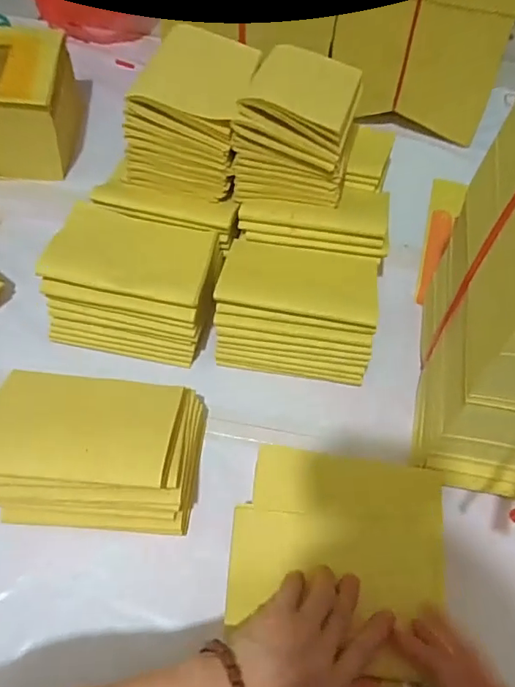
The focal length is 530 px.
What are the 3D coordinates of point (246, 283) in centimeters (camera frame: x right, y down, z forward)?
(-1.1, -6.0, 53.0)

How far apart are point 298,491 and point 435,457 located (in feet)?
0.429

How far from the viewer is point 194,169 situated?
589 mm

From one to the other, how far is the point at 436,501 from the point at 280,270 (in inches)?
10.14

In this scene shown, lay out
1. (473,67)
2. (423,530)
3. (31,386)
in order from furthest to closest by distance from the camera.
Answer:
(473,67), (31,386), (423,530)

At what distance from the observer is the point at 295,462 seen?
1.559ft

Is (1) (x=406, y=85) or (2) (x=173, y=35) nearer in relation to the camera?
(2) (x=173, y=35)

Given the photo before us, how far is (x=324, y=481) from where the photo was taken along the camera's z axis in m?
0.464

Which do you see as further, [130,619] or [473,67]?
[473,67]

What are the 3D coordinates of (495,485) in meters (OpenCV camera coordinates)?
(0.216, 0.129, 0.484)

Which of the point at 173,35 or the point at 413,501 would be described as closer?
the point at 413,501

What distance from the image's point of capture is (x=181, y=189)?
0.609 m

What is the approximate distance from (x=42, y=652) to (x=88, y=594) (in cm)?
7.5

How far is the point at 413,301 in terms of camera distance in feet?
2.170

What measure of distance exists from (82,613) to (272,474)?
0.731 feet

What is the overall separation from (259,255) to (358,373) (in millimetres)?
159

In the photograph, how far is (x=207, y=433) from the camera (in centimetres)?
55.1

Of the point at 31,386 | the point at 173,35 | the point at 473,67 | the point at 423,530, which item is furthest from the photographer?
the point at 473,67

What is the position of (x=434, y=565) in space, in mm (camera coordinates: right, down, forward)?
(142, 178, 427)

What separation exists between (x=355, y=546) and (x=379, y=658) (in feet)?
0.260

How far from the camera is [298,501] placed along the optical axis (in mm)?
454

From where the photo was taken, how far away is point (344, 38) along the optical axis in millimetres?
737

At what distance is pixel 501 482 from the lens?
1.583 feet
